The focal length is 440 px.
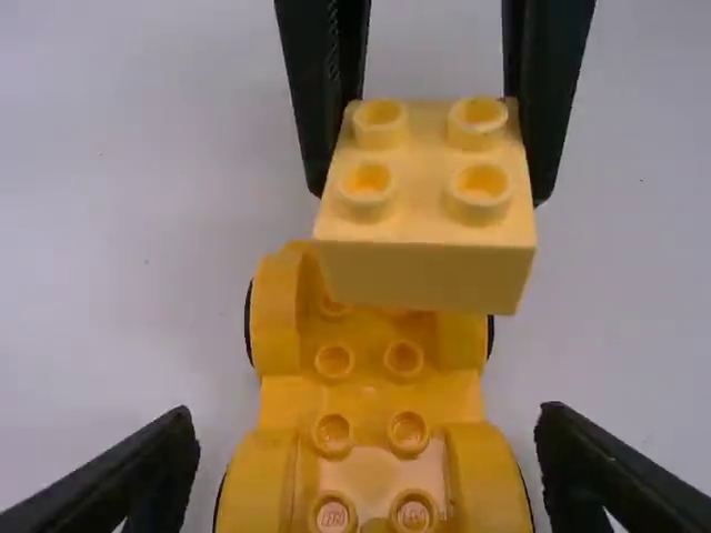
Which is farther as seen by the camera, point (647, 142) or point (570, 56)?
point (647, 142)

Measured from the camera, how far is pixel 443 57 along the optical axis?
0.22 metres

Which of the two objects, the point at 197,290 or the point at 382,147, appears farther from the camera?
the point at 197,290

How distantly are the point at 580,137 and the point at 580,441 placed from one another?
0.480 ft

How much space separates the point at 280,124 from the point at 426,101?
125 millimetres

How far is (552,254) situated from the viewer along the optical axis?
5.81 inches

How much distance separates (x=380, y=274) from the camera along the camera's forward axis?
7.0cm

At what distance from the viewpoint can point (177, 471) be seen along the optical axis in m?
0.09

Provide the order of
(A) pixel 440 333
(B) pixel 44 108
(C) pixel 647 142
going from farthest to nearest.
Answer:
(B) pixel 44 108, (C) pixel 647 142, (A) pixel 440 333

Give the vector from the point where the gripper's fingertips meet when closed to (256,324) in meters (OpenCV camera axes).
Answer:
(-0.026, -0.022, 0.007)

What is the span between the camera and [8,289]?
146 millimetres

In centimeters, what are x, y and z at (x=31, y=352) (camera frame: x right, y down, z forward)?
(-10.3, 2.5, 13.2)

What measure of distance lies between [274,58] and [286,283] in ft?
0.54

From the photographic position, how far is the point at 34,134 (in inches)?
7.60

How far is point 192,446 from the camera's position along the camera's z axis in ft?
0.31

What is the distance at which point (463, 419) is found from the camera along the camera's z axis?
0.10 meters

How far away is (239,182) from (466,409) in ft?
0.40

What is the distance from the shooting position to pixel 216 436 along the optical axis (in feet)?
0.38

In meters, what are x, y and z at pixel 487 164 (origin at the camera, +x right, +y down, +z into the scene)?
(0.019, -0.016, 0.067)

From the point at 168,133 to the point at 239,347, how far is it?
0.11 metres

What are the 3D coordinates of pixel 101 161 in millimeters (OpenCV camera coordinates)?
(-111, -46, 181)

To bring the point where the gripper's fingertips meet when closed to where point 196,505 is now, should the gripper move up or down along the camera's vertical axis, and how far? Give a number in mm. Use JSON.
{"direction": "down", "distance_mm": 24}

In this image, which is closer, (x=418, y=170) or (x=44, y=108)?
(x=418, y=170)

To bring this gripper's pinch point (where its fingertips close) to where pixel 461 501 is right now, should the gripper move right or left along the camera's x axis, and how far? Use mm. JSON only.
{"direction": "right", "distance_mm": 17}

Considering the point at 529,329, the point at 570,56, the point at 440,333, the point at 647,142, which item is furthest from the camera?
the point at 647,142

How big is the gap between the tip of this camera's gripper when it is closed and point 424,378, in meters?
0.02

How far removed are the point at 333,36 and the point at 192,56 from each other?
190mm
